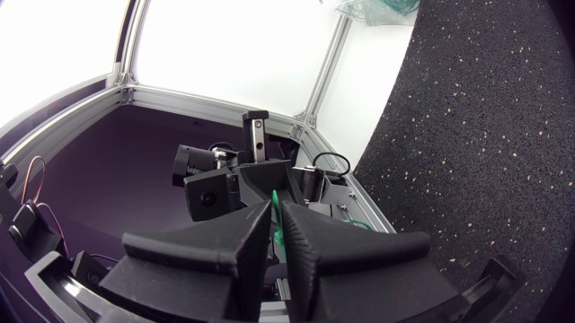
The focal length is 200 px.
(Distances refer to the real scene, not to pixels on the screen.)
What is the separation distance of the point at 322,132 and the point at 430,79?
450mm

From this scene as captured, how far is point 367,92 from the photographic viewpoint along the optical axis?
510mm

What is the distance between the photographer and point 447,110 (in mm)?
259

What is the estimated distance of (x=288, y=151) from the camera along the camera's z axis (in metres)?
0.948

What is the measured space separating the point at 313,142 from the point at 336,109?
0.453 ft

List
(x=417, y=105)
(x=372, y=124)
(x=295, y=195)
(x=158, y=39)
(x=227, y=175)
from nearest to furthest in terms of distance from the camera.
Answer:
(x=295, y=195)
(x=227, y=175)
(x=417, y=105)
(x=372, y=124)
(x=158, y=39)

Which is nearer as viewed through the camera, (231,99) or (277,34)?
(277,34)

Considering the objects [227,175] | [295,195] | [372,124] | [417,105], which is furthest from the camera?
[372,124]

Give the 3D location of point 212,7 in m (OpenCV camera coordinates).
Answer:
(-0.235, -0.507, 0.562)

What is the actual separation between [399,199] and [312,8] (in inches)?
27.32

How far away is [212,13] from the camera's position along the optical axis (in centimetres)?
57.4

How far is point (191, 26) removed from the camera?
1.906ft

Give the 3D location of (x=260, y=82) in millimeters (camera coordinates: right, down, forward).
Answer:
(-68, -257, 736)

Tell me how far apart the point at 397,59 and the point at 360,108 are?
17.6 cm

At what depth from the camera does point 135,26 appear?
0.486m

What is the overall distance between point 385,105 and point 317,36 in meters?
0.431

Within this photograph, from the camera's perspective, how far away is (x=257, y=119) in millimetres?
182

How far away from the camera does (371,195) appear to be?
1.360 feet

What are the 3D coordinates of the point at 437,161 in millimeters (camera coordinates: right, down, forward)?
(268, 18, 271)

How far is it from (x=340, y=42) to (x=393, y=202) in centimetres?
60.0

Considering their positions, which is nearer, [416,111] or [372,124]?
[416,111]

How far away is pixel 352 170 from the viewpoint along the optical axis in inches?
20.29

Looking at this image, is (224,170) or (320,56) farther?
(320,56)
